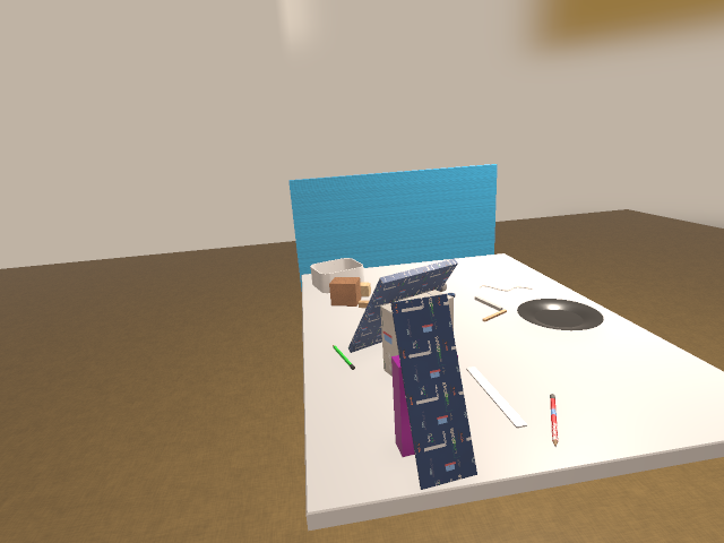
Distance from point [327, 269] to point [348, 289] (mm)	265 millimetres
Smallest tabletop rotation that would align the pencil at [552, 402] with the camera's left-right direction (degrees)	68°
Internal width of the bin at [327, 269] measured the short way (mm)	126 millimetres
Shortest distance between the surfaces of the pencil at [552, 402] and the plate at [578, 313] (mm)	243 millimetres
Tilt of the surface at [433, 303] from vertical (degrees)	22°
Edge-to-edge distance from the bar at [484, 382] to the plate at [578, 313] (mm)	225 millimetres
